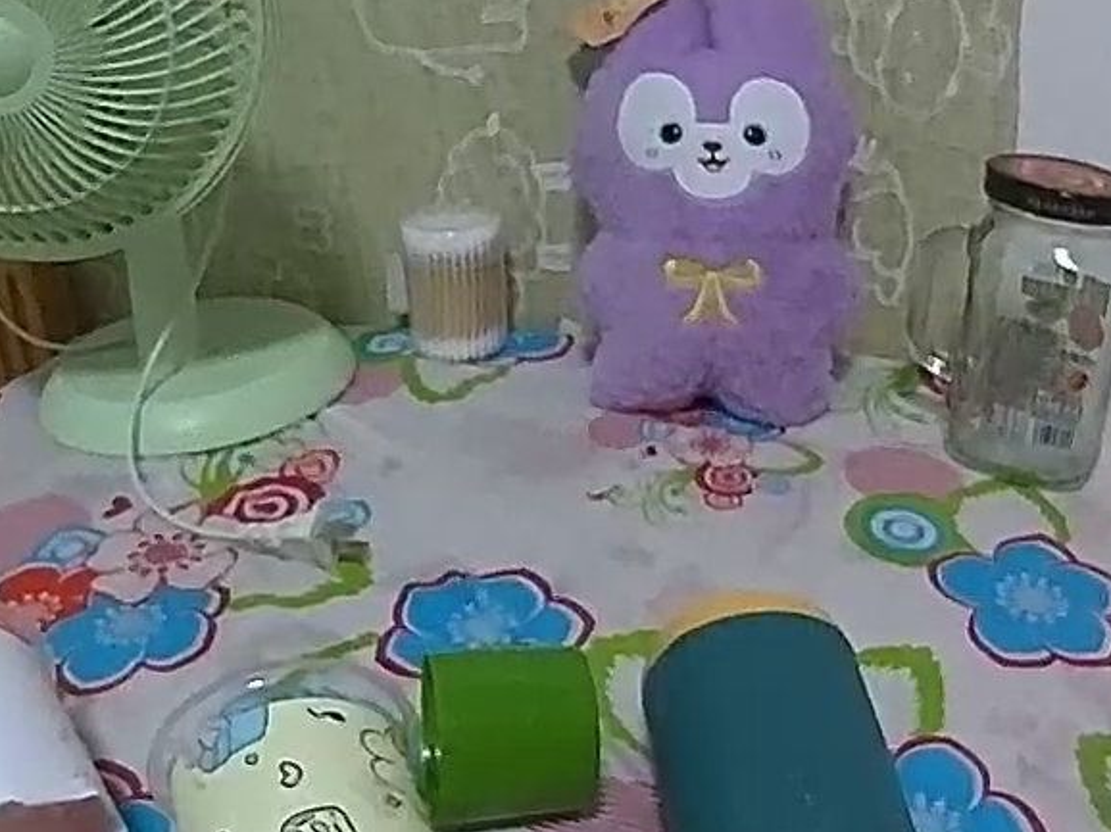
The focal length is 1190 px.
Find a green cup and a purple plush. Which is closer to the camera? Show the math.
Green cup: pixel (502, 736), depth ≈ 32.7 cm
Purple plush: pixel (715, 129), depth ≈ 51.1 cm
Comparison: 32.7 < 51.1
Closer to the camera: green cup
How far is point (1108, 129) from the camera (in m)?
0.518
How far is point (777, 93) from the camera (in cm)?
50.7
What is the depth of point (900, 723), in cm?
37.3
